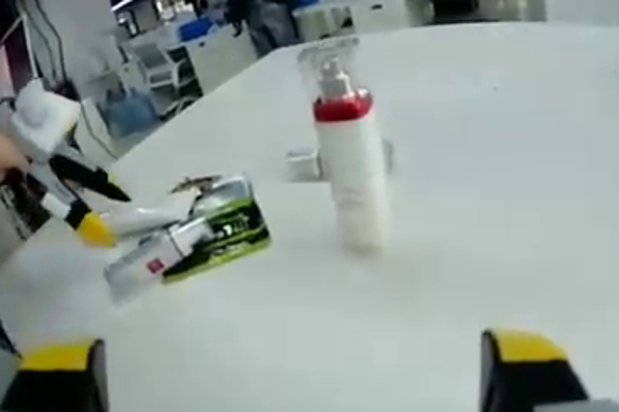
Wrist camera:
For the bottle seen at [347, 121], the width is 4.4 cm.
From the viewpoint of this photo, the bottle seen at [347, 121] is 22.6 cm away.
